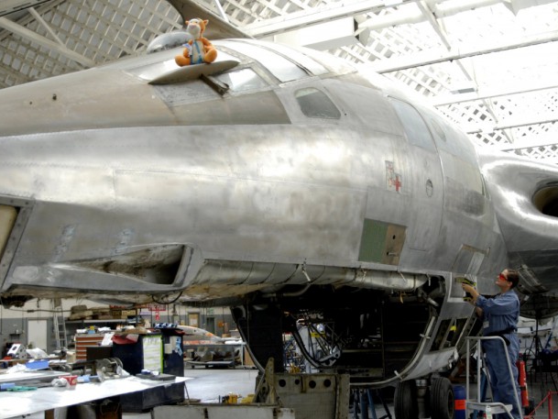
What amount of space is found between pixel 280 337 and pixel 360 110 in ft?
8.81

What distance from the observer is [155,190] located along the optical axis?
3642mm

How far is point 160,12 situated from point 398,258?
13.9 meters

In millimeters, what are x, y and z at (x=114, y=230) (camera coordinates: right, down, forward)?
(-812, 105, 3511)

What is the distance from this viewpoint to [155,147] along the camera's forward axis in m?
3.72

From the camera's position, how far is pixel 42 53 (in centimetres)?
1930

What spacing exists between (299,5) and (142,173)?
493 inches

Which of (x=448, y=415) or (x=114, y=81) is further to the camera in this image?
(x=448, y=415)

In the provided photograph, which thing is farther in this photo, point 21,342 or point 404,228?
point 21,342

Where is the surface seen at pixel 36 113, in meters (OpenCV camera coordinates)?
(-1.22, -0.48, 3.58)

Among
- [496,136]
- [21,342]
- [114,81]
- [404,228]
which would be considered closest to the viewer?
[114,81]

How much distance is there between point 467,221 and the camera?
603 centimetres

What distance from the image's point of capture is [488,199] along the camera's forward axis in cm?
668

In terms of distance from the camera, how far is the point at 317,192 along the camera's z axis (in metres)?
4.38

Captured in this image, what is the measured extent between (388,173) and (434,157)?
86 centimetres

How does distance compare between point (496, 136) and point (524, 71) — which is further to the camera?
point (496, 136)

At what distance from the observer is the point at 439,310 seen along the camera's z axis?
237 inches

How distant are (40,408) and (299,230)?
3.74 metres

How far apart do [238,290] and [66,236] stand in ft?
5.92

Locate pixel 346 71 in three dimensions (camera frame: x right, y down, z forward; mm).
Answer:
(533, -1088, 5463)

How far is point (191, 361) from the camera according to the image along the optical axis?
78.9 ft

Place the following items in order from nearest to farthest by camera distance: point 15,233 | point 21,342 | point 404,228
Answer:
point 15,233 → point 404,228 → point 21,342

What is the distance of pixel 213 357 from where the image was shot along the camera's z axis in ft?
76.1
